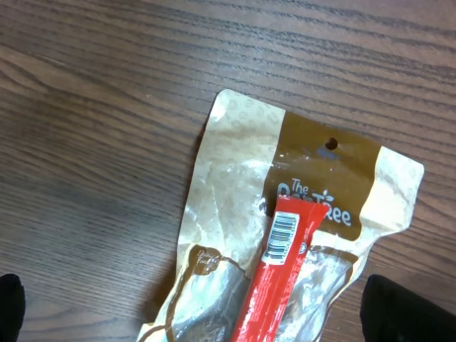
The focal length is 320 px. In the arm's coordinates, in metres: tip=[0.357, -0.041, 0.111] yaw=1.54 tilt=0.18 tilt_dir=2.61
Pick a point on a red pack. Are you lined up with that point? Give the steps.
Red pack: pixel (300, 213)
Spot straight below the gripper: (171, 176)
Error right in the image ~ 0.073 m
Error up in the image ~ -0.014 m
Image right, in the arm's axes = (cos(yaw), sin(yaw)) = (cos(1.54), sin(1.54)) = (0.031, 1.000)
Image up, in the arm's axes = (-sin(yaw), cos(yaw)) = (-1.000, 0.031)
Move = error right * image right + error up * image up = 0.073 * (0.031, 1.000) + (-0.014) * (-1.000, 0.031) = (0.016, 0.073) m
Goal = tip + move = (0.357, -0.041) + (0.016, 0.073) = (0.373, 0.032) m
Distance to move = sqrt(0.016**2 + 0.073**2) = 0.075 m
Lined up (within 0.02 m)? 0.075 >= 0.02, so no
